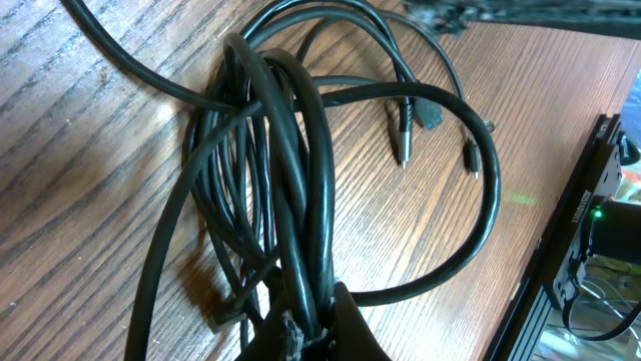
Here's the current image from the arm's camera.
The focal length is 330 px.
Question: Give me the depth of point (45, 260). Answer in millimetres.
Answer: 110 millimetres.

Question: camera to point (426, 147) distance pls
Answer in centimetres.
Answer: 22.0 centimetres.

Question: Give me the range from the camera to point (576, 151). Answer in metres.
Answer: 0.391 metres.

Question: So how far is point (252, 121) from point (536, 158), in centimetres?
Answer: 31.3 centimetres.

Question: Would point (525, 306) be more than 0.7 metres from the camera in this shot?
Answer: Nope.

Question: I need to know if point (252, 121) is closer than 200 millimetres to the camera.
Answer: Yep.

